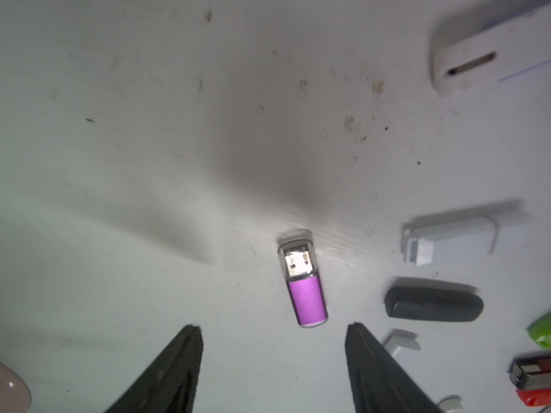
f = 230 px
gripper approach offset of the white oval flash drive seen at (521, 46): 0.029 meters
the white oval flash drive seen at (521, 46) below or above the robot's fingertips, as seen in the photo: above
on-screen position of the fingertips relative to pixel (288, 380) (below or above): above
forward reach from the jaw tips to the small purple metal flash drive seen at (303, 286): 0.022 meters
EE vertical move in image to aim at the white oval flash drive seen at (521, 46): up
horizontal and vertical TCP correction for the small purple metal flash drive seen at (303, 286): 0.013 meters to the right / 0.003 meters up
